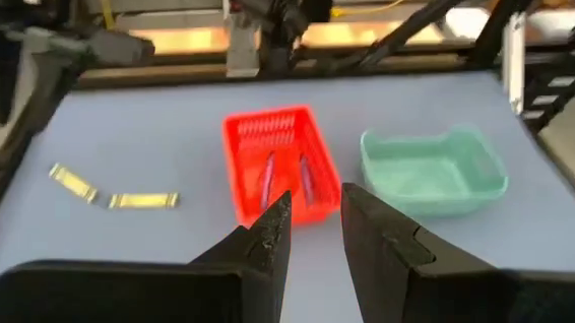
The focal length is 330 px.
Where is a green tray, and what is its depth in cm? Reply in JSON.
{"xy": [433, 173], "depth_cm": 43.1}
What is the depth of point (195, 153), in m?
0.445
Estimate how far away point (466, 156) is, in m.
0.419
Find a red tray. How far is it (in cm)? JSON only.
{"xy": [280, 164], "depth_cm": 43.7}
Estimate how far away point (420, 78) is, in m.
0.559
